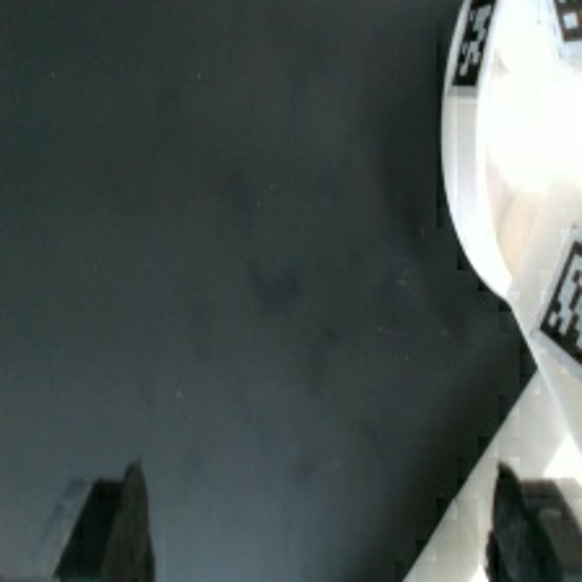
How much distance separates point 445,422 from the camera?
7.97 inches

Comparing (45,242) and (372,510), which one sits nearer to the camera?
(45,242)

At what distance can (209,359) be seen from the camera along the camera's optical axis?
0.19 m

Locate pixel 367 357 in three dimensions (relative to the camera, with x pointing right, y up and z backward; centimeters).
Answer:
(3.4, -1.9, -19.5)

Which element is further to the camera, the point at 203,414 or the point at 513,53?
the point at 203,414

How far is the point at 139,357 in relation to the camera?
7.38 inches

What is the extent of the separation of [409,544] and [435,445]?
0.03 m

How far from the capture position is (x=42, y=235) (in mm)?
177

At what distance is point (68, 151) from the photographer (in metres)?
0.17

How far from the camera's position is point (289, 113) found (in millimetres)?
175

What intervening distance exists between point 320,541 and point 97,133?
149mm

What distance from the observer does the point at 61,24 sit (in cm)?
16.4

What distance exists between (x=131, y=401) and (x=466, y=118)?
0.525 ft

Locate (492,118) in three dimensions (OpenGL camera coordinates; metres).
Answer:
(0.083, 0.040, -0.174)

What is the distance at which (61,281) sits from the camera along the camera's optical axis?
0.591ft

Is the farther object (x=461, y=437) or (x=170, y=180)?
(x=461, y=437)

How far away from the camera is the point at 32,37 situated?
0.540 feet

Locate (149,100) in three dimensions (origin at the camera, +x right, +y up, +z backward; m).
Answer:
(-0.061, 0.044, -0.171)

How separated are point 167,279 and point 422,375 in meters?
0.12

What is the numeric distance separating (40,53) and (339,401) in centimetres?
15.3

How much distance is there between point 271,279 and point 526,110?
0.381ft
